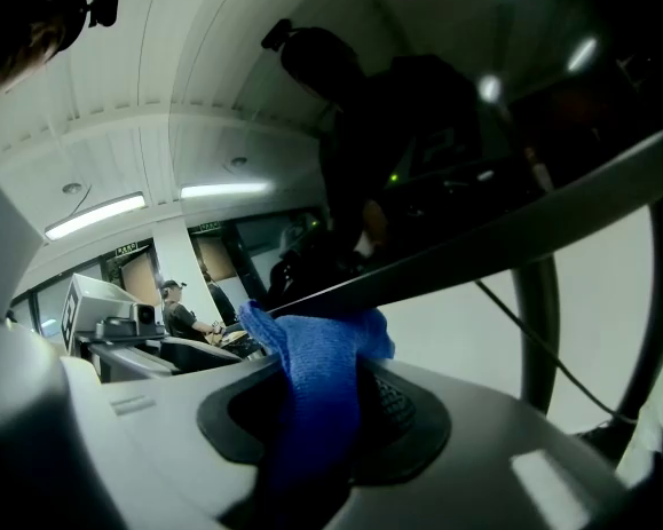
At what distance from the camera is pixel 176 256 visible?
1986 mm

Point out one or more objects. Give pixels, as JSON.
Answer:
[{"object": "cloth", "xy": [316, 362]}]

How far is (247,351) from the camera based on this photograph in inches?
42.05

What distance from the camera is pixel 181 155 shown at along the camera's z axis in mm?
1426

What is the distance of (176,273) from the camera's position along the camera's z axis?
195.1cm

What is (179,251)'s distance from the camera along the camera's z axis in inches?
79.44

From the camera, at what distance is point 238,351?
1.027 metres
